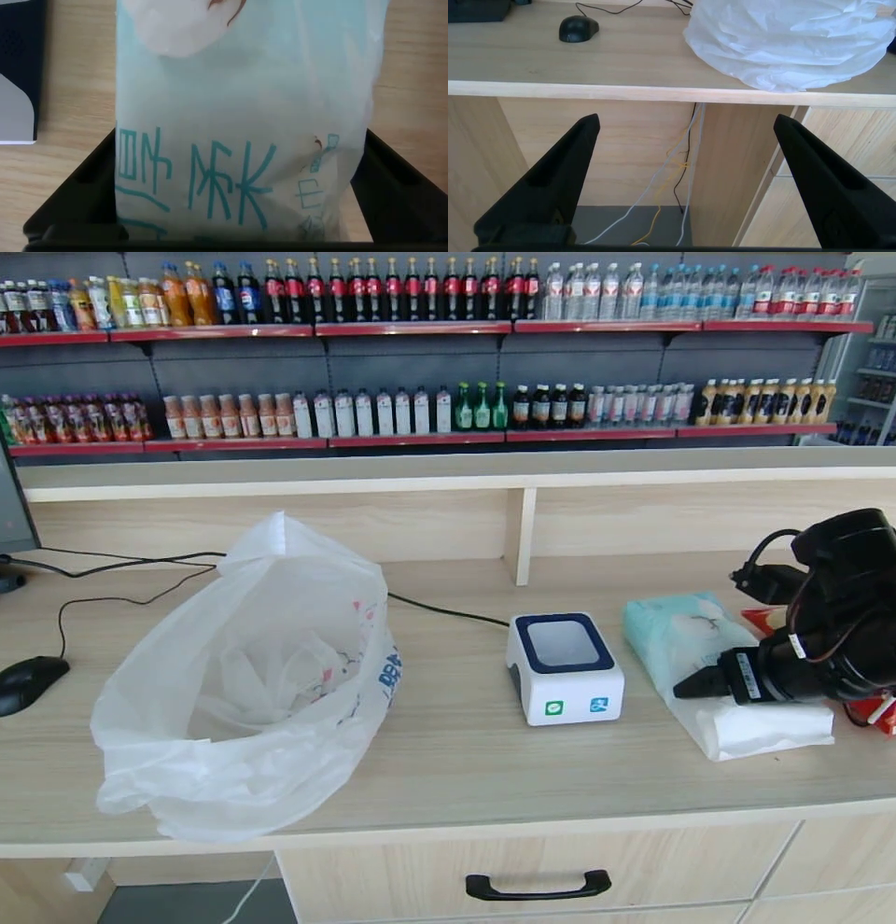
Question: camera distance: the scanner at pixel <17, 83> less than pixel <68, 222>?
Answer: no

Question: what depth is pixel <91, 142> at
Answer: Approximately 14.4 cm.

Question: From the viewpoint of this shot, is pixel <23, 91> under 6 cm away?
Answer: no

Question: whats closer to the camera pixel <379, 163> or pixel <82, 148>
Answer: Pixel <379, 163> is closer to the camera.

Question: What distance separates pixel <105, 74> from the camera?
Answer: Approximately 14.0 cm.

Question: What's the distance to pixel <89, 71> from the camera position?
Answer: Depth: 14.0 cm.

